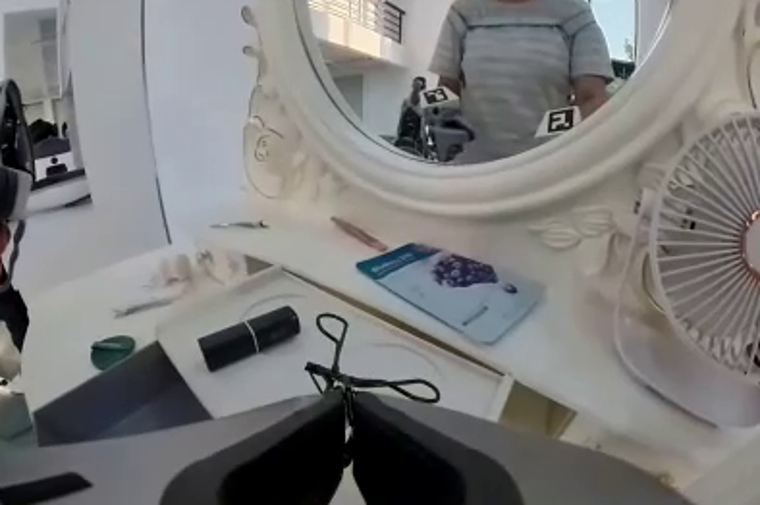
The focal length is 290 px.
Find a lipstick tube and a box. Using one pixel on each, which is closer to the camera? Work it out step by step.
Lipstick tube: pixel (251, 336), depth ≈ 19.8 cm
Box: pixel (190, 313), depth ≈ 23.4 cm
Depths: 19.8 < 23.4
Closer to the camera: lipstick tube
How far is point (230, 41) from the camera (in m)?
0.465
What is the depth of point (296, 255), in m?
0.323
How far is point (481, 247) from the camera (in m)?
0.284
